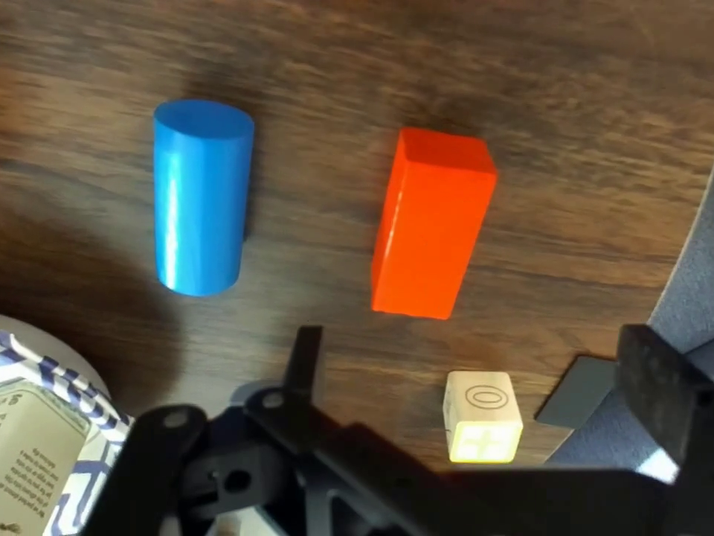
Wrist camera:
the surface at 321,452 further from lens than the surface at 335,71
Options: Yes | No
No

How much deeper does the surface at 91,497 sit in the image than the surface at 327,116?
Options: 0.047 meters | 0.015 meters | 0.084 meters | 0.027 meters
0.084 meters

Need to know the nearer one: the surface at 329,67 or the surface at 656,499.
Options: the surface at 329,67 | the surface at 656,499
the surface at 656,499

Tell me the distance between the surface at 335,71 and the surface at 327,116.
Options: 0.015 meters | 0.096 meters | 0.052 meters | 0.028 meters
0.015 meters

